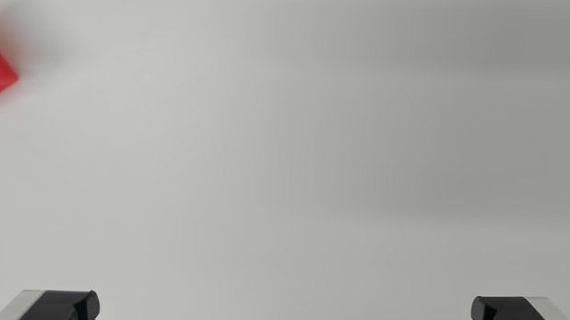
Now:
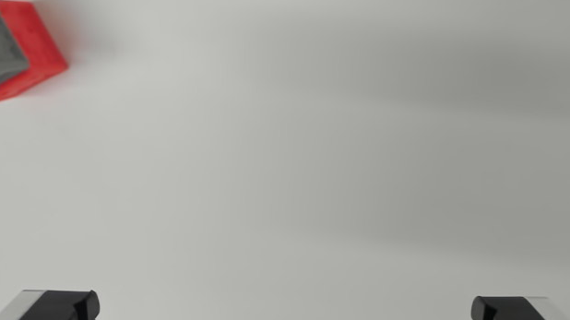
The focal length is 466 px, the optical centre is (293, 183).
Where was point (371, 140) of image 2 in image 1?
[310, 118]
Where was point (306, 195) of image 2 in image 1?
[256, 176]
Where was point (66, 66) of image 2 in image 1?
[16, 78]
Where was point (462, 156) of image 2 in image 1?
[398, 125]
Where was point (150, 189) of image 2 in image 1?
[109, 185]
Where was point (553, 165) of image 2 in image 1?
[487, 125]
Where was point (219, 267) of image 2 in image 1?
[184, 254]
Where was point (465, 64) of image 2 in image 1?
[388, 36]
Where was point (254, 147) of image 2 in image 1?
[200, 136]
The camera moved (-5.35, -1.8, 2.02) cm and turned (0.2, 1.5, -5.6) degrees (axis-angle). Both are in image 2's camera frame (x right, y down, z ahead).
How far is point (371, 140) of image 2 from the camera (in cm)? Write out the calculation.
In image 1: (310, 118)
Lens distortion: small
Corrected for the turn = (310, 118) rotated by (-0.2, -1.5, 5.6) degrees = (304, 121)
Shift in x = 304 - 371 = -67 px
Pixels from centre = 304 - 293 = 11 px
Depth = (focal length × move right - pixels from centre × move ahead) / shift = (466 × (-5.35) - 11 × 2.02) / (-67) = (-2493.1 - 22.22) / (-67) = -2515.32 / (-67) = 37.5 cm
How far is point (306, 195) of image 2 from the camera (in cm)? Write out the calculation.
In image 1: (256, 176)
Lens distortion: small
Corrected for the turn = (256, 176) rotated by (-0.2, -1.5, 5.6) degrees = (245, 173)
Shift in x = 245 - 306 = -61 px
Pixels from centre = 245 - 293 = -48 px
Depth = (focal length × move right - pixels from centre × move ahead) / shift = (466 × (-5.35) - (-48) × 2.02) / (-61) = (-2493.1 - (-96.96)) / (-61) = -2396.14 / (-61) = 39.3 cm
